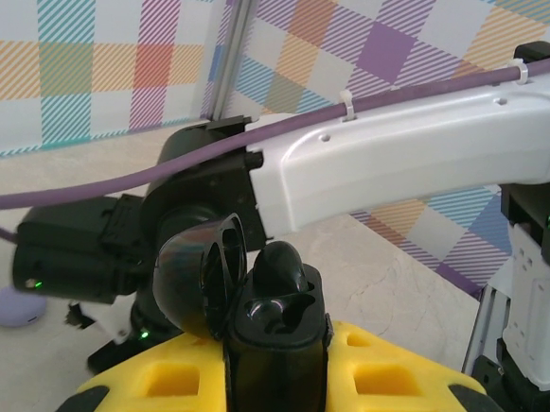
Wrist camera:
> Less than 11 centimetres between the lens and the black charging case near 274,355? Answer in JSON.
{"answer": true}
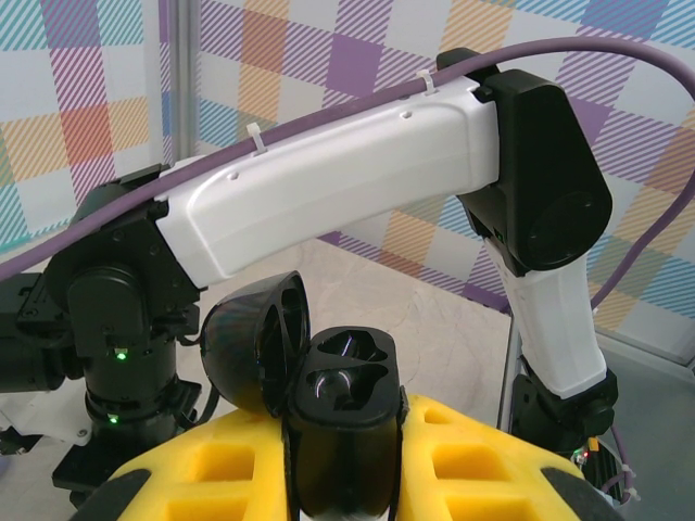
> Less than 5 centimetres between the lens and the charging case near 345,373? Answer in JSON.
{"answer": false}
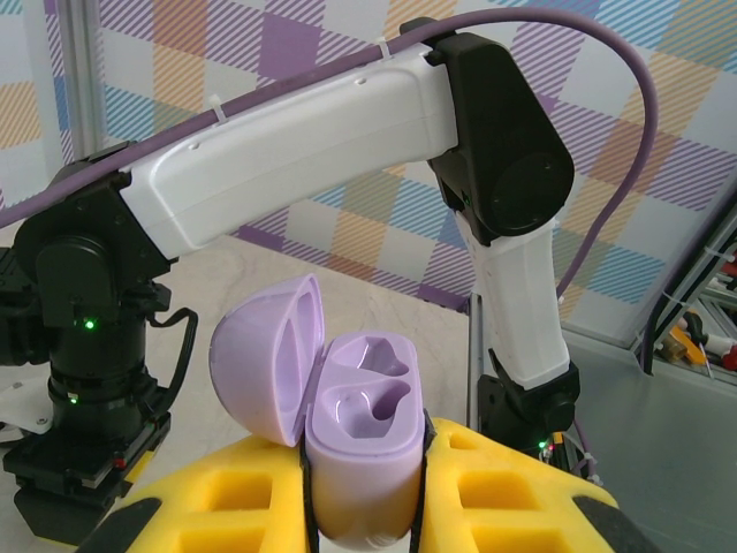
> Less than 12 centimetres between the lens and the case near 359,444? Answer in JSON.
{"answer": true}
